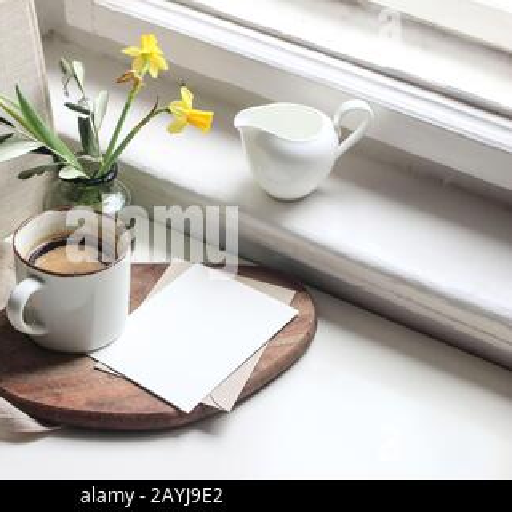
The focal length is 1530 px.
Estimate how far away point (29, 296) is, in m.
1.086
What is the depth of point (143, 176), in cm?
126.6
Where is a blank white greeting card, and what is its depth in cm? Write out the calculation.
Position in the image: (194, 335)
Opposite edges: (116, 370), (280, 301)
Span in the image = √((280 - 116)² + (370 - 301)²) = 178 px
True span ≈ 13.4 cm
Distance from the camera = focal length × true span / span in the image = 1530 × 13.4 / 178 = 115.2 cm
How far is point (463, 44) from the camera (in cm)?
119.9
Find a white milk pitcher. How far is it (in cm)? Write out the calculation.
Position in the image: (296, 144)
Opposite edges: (247, 159), (372, 120)
Span in the image = √((372 - 247)² + (159 - 120)²) = 131 px
True span ≈ 10.1 cm
Distance from the camera = focal length × true span / span in the image = 1530 × 10.1 / 131 = 118.0 cm
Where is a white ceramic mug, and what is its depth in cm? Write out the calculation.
Position in the image: (71, 293)
Opposite edges: (68, 351), (74, 208)
Span in the image = √((74 - 68)² + (351 - 208)²) = 143 px
True span ≈ 10.3 cm
Distance from the camera = focal length × true span / span in the image = 1530 × 10.3 / 143 = 110.2 cm
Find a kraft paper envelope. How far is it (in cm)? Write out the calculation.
Position in the image: (248, 365)
Opposite edges: (189, 263), (231, 410)
Span in the image = √((231 - 189)² + (410 - 263)²) = 153 px
True span ≈ 11.0 cm
Distance from the camera = focal length × true span / span in the image = 1530 × 11.0 / 153 = 110.0 cm
